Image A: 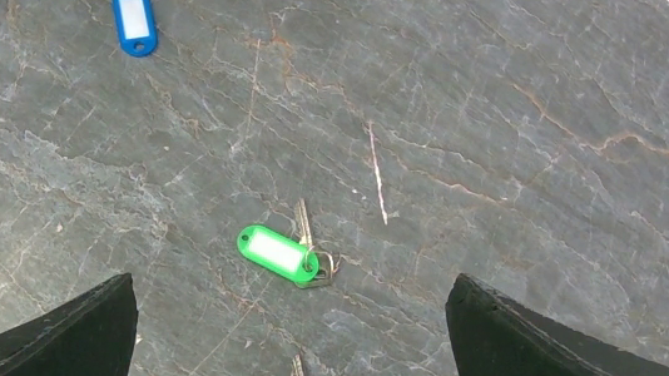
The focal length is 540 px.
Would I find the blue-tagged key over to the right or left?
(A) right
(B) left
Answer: B
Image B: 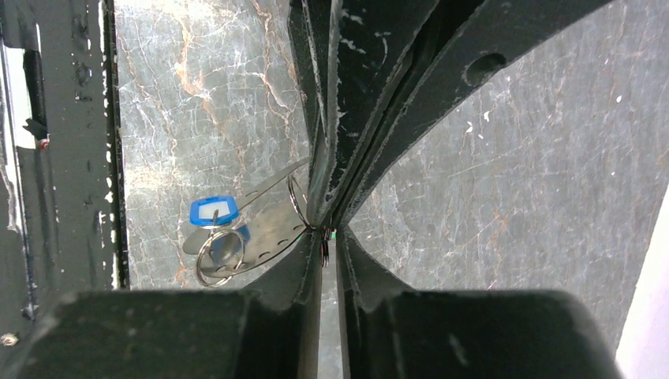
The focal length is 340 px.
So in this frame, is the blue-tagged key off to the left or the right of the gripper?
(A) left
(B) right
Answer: A
